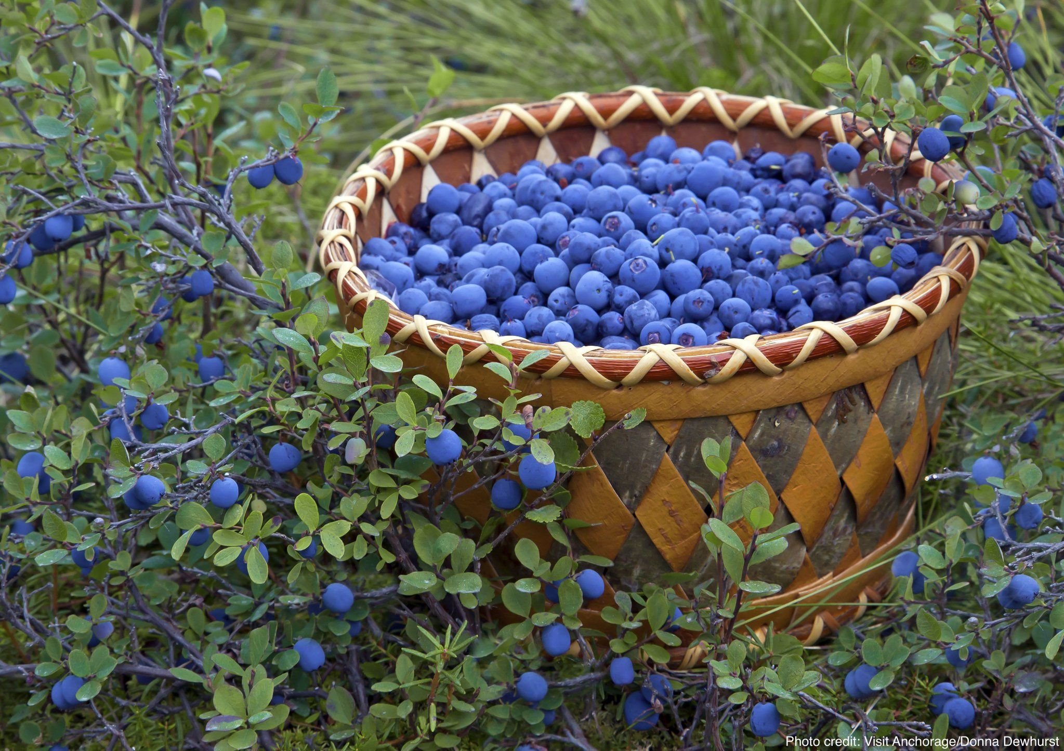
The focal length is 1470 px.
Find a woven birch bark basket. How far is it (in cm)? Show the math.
Location: (738, 389)
Edges: (388, 145), (909, 527)
Size in pixels = √((909 − 388)² + (527 − 145)²) = 646 px
True size ≈ 17.2 cm
Depth = focal length × true size ÷ size in pixels = 1470 × 17.2 ÷ 646 = 39.1 cm
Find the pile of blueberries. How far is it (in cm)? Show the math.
Location: (645, 250)
Edges: (359, 258), (938, 254)
Size in pixels = √((938 − 359)² + (258 − 254)²) = 579 px
True size ≈ 16.8 cm
Depth = focal length × true size ÷ size in pixels = 1470 × 16.8 ÷ 579 = 42.7 cm
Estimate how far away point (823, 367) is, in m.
0.376
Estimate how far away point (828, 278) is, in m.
0.421
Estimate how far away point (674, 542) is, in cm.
38.8
